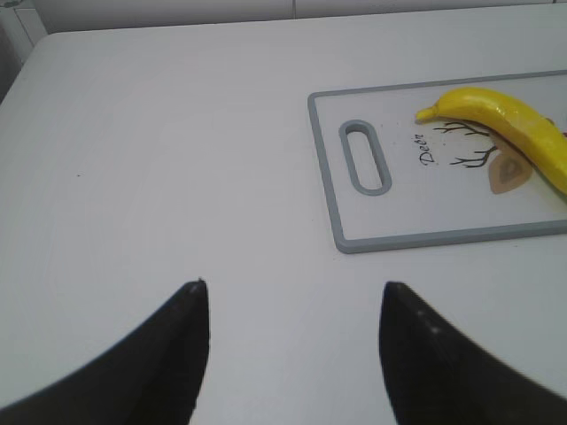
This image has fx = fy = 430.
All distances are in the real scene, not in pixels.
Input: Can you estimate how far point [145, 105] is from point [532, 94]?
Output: approximately 46.4 cm
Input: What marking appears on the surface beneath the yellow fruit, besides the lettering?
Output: There is a dark, branch-like design together with a brown shape.
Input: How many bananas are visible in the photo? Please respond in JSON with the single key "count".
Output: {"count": 1}
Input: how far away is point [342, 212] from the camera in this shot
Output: approximately 41.3 cm
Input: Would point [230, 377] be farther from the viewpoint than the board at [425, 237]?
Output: no
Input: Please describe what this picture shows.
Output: The picture shows a banana lying on a white cutting board with a grey border on a plain white surface, with two dark gripper fingers at the bottom edge.
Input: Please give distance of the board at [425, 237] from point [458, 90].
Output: approximately 19.2 cm
